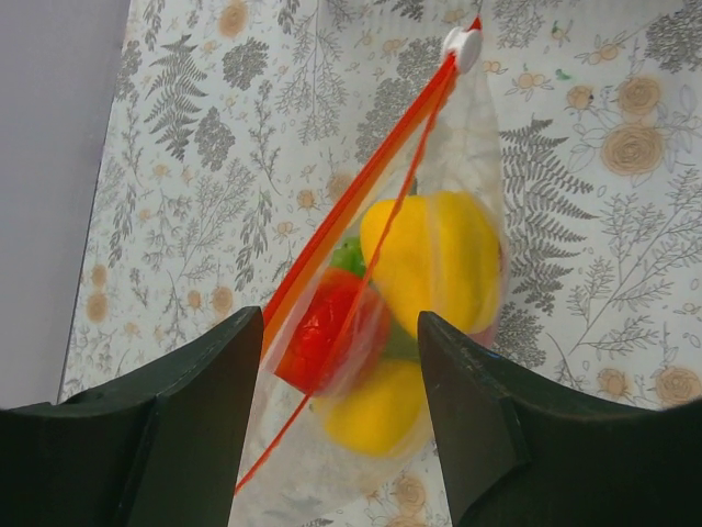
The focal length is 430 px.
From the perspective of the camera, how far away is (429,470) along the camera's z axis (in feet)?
1.194

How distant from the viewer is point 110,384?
0.080 meters

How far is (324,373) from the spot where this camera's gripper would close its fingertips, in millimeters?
93

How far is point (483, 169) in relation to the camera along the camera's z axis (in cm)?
36.3

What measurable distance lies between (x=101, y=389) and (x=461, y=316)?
0.192 m

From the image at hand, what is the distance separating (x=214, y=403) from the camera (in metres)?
0.099

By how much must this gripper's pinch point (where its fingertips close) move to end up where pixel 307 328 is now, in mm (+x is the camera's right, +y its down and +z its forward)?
(-17, 14, 79)

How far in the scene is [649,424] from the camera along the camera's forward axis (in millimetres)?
40

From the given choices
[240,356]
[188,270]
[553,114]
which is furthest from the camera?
[188,270]

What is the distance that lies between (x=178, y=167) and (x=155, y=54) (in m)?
0.158

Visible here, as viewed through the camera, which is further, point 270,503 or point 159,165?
point 159,165

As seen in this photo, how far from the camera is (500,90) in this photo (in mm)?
361

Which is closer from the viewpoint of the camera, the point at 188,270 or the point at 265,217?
the point at 265,217

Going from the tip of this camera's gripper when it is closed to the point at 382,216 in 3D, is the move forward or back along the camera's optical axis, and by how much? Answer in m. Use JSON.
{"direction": "forward", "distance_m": 0.107}

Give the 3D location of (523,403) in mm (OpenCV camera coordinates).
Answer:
(30, 22, 70)

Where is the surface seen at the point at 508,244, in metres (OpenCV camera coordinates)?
(0.134, -0.019, 0.348)

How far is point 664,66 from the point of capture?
31.5cm

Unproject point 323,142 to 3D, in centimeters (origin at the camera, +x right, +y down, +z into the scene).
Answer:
(-1.9, -12.4, 42.7)

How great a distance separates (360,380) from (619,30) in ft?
1.083

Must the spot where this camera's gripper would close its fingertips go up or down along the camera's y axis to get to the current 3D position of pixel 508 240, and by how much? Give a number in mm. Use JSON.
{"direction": "up", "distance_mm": 40}

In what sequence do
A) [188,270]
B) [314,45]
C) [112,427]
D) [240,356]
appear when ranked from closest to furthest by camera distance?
[112,427]
[240,356]
[314,45]
[188,270]

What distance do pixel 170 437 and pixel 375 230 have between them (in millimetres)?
196

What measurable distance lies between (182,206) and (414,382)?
14.06 inches

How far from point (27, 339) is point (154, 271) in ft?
0.664

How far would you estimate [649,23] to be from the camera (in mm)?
320

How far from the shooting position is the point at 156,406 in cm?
6.9
